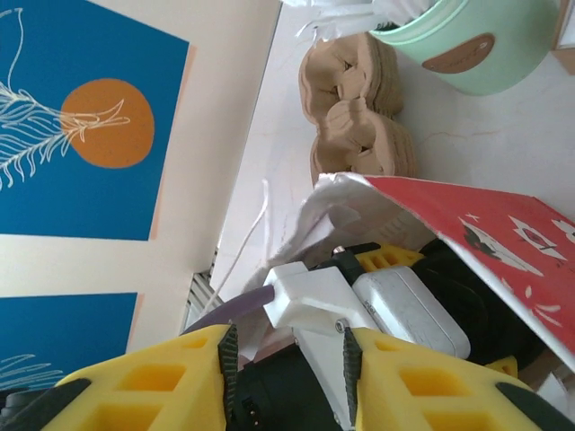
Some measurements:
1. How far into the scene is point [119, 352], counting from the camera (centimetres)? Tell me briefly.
The estimated depth of point [119, 352] from the camera is 80.9 centimetres.
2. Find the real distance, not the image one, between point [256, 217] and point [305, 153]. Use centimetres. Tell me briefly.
The distance separating point [256, 217] and point [305, 153] is roughly 16.5 centimetres.
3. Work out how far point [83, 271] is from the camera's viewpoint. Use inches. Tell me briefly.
From the viewpoint of this photo, point [83, 271] is 27.6 inches away.
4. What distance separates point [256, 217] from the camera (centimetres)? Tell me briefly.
The depth of point [256, 217] is 66.5 centimetres.
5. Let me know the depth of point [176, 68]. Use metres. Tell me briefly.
The depth of point [176, 68] is 0.679 metres.
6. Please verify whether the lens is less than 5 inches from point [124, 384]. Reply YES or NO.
YES
